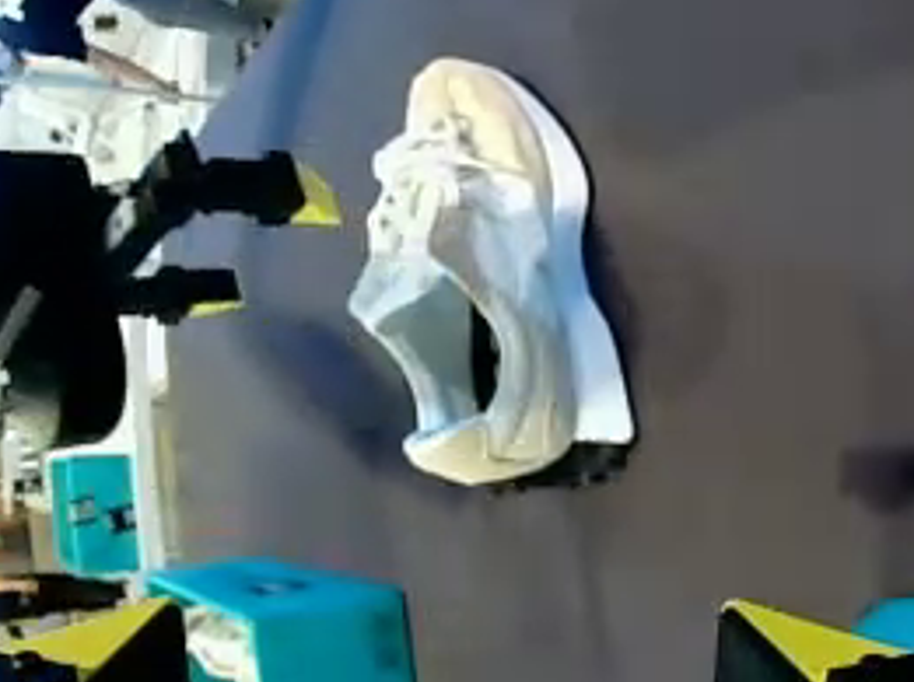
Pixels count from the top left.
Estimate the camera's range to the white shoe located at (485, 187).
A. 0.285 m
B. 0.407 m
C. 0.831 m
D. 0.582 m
B

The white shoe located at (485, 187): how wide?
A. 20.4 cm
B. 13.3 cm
B

